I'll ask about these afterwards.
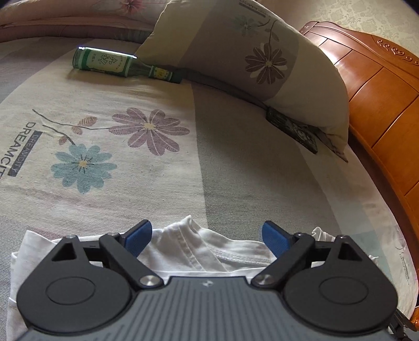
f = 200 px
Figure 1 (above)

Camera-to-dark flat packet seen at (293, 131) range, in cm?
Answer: Approx. 43.7 cm.
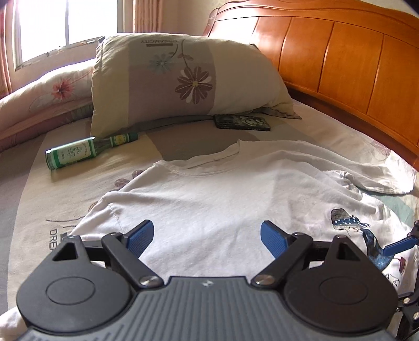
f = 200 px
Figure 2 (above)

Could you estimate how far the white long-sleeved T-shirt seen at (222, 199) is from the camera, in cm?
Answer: Approx. 30.5 cm.
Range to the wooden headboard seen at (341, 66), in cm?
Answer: Approx. 58.6 cm.
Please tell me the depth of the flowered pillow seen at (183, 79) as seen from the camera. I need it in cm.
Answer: Approx. 47.0 cm.
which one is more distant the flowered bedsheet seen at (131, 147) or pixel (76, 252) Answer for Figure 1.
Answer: The flowered bedsheet seen at (131, 147).
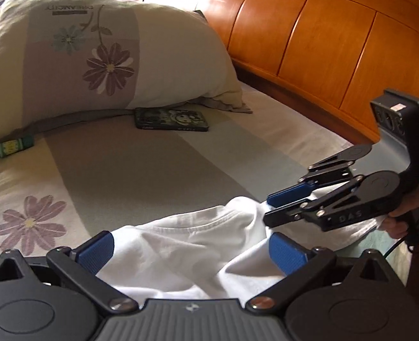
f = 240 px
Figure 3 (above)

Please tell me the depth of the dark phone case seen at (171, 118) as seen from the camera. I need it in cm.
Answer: Approx. 47.0 cm.
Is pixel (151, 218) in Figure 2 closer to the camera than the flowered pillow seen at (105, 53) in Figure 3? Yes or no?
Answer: Yes.
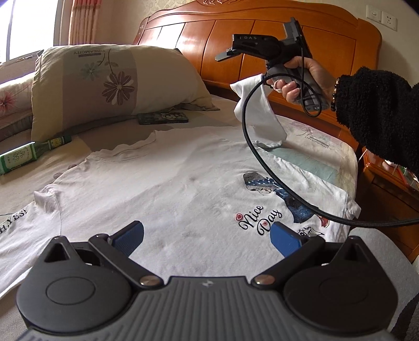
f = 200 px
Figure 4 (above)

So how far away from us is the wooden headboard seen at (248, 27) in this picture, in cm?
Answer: Approx. 77.8 cm.
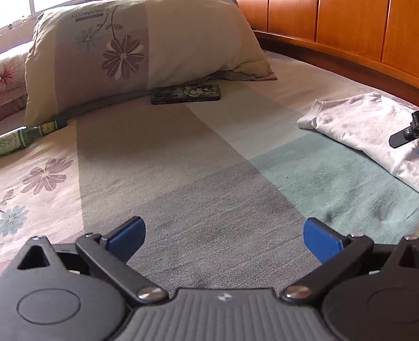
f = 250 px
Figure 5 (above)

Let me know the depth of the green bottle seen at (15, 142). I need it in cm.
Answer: Approx. 43.4 cm.
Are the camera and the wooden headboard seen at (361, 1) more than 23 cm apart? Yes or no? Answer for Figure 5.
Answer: Yes.
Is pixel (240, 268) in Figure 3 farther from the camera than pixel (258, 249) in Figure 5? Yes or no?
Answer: No.
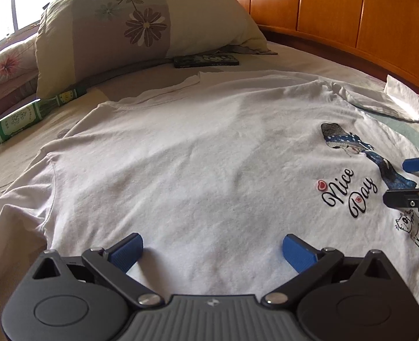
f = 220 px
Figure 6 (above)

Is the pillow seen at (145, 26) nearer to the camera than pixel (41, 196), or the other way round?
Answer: Pixel (41, 196).
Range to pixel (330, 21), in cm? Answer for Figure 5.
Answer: Approx. 63.0 cm.
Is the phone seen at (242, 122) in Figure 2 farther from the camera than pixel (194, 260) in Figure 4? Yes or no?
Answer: Yes.
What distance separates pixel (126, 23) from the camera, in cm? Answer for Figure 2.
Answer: Approx. 159.8 cm.
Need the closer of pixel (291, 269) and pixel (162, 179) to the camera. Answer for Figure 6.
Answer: Pixel (291, 269).
